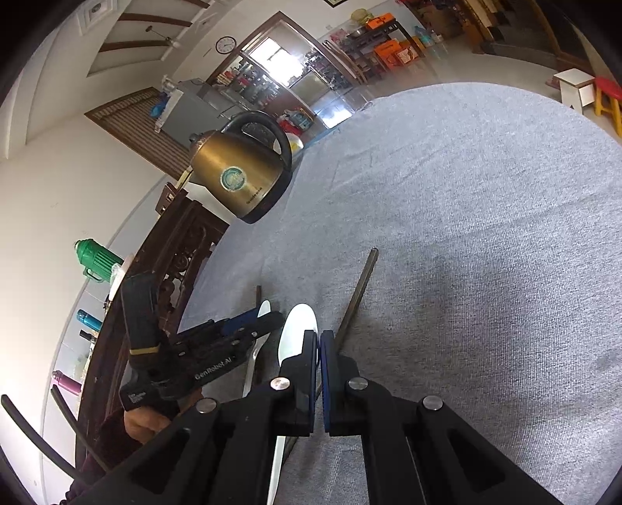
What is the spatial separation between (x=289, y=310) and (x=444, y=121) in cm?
28.8

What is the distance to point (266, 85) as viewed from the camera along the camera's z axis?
3149 millimetres

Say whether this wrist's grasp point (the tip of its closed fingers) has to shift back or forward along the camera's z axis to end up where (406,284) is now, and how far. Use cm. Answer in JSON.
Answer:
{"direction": "forward", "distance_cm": 3.2}

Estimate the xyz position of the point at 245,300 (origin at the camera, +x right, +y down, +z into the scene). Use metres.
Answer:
(-0.099, 0.038, 0.328)

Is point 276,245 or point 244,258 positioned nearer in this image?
point 276,245

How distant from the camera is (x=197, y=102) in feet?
6.311

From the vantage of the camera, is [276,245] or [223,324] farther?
[276,245]

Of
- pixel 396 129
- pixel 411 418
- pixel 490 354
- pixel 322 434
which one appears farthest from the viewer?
pixel 396 129

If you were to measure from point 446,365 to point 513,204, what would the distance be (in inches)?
4.81

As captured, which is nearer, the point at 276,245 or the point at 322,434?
the point at 322,434

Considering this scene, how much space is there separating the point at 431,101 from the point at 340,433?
398 millimetres

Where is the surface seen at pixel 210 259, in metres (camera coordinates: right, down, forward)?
(-0.284, -0.039, 0.612)

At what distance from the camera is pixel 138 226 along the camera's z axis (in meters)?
1.555

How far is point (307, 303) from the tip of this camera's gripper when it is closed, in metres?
0.099

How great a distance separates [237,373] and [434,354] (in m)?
0.218

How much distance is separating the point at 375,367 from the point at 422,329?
3.9 centimetres

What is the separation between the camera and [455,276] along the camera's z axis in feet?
0.447

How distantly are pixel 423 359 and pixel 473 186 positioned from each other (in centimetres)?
14.1

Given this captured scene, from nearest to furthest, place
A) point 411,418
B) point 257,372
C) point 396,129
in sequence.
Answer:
point 411,418 < point 257,372 < point 396,129

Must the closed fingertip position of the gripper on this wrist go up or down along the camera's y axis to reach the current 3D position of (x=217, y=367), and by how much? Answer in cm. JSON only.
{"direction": "down", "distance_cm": 3.8}

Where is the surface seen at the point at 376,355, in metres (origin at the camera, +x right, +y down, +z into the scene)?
(0.041, 0.055, 0.151)

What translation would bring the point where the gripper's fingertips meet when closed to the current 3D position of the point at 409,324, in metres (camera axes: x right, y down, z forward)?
(0.061, -0.003, 0.016)

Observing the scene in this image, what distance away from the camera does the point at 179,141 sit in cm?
225.6

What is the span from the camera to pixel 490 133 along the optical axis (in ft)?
0.513

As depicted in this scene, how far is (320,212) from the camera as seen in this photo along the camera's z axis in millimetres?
302

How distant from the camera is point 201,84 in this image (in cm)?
207.4

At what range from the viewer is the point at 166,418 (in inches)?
5.29
